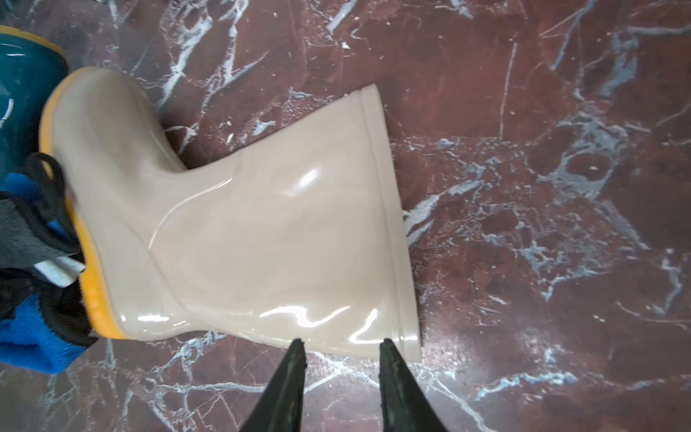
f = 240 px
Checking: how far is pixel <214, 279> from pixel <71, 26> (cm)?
45.9

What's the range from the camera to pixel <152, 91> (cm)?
28.6

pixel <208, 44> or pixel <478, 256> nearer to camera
pixel <478, 256>

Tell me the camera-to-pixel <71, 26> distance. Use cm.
35.6

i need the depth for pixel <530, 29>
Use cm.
16.0

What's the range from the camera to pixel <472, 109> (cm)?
17.0

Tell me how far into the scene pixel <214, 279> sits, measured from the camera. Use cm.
18.7

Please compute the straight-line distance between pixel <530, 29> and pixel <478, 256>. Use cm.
14.4

